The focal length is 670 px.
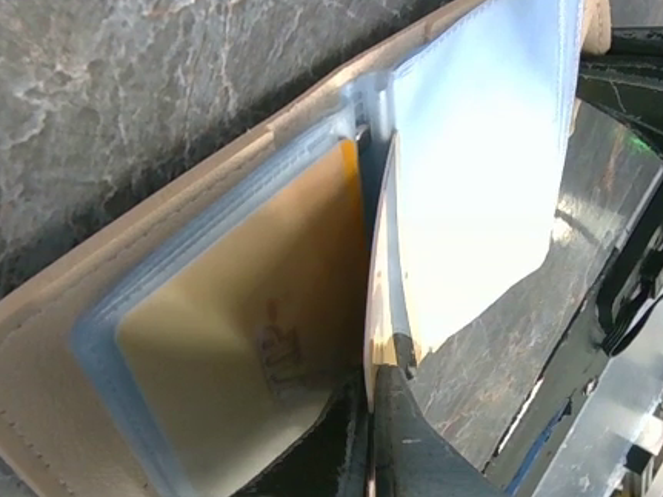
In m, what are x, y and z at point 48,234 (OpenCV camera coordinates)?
(-0.038, -0.002, 0.093)

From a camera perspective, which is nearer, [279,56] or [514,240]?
[279,56]

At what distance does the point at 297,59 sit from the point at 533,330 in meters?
0.199

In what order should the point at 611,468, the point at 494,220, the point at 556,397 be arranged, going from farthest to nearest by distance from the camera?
the point at 611,468 → the point at 556,397 → the point at 494,220

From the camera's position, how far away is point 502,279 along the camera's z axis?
0.640ft

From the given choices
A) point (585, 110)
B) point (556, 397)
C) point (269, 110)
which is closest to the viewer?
point (269, 110)

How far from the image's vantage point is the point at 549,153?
0.584 ft

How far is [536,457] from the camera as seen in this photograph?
36.6cm

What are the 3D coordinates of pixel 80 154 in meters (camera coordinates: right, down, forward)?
(-0.033, -0.012, 0.092)

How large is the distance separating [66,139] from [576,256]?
0.240 metres

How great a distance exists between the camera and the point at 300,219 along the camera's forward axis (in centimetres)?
11.8

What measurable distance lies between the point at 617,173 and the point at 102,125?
24.4 centimetres

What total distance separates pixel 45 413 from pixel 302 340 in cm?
4.8

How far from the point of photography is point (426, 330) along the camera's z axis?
0.173 meters

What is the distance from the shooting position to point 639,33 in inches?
6.70

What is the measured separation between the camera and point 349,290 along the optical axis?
0.448ft

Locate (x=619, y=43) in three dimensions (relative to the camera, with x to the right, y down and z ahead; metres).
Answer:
(0.076, -0.054, 0.173)

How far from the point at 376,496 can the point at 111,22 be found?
0.068m

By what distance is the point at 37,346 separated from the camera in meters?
0.094

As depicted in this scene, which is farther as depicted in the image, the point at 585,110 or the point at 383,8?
the point at 585,110

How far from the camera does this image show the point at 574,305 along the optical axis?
1.027 feet

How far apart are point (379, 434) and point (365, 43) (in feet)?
0.235

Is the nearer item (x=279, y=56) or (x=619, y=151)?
(x=279, y=56)
